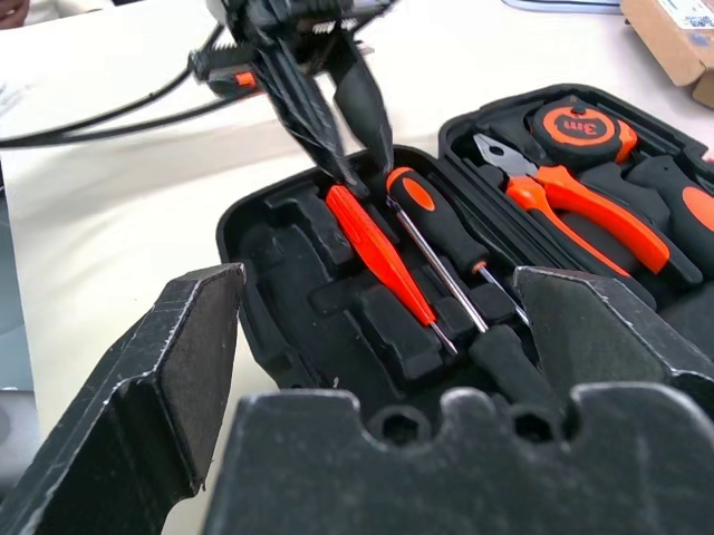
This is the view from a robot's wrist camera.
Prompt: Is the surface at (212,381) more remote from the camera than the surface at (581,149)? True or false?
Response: False

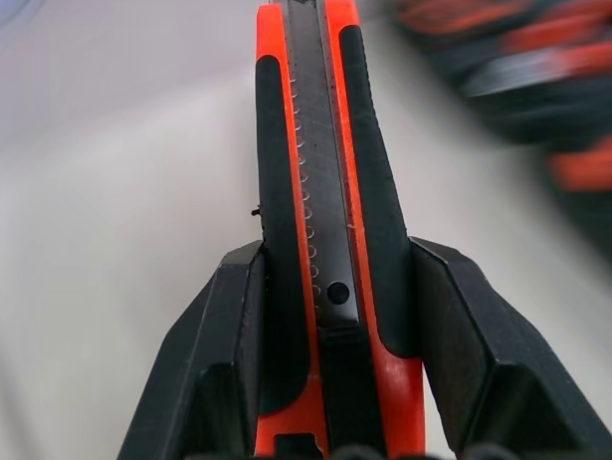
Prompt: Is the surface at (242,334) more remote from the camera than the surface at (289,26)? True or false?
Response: False

